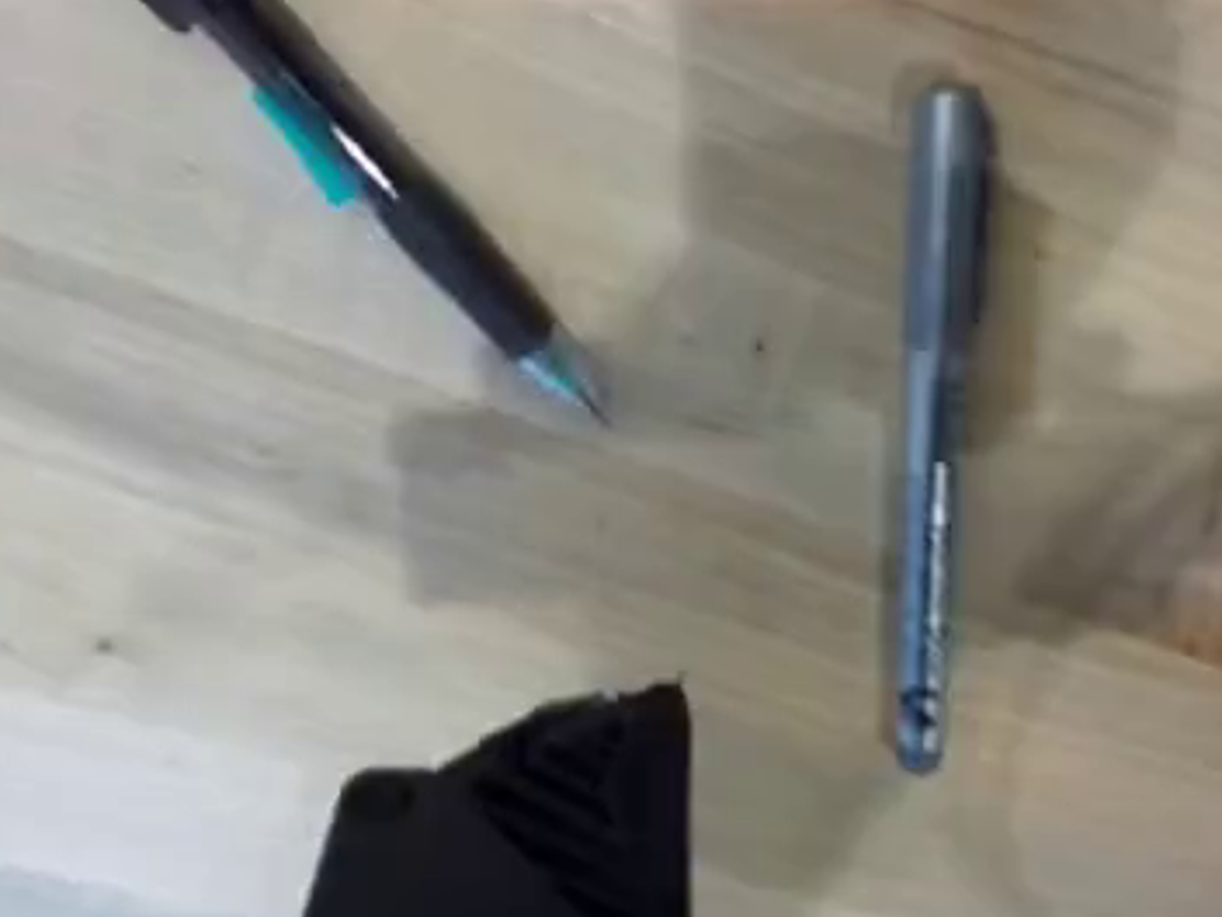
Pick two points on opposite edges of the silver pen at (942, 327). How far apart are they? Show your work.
Real size ≈ 14.0 cm
Endpoints: (918, 773), (956, 86)
Size in pixels = √((956 − 918)² + (773 − 86)²) = 688 px
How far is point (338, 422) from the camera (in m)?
0.239
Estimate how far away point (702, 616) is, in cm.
26.8
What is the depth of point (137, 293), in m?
0.224
